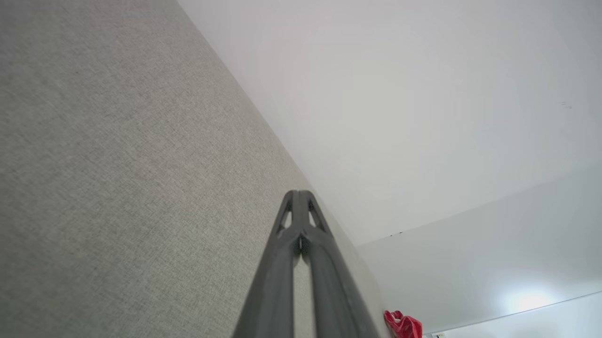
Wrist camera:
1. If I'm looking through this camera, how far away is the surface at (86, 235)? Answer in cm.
Roughly 13.6 cm.
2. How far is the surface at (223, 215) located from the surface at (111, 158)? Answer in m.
Roughly 0.105 m.
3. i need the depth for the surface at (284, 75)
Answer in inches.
Roughly 22.5 in.
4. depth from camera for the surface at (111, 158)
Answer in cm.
Roughly 16.4 cm.
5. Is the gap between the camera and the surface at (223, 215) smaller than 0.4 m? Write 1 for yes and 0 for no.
1
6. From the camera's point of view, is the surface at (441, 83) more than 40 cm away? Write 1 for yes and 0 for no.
1
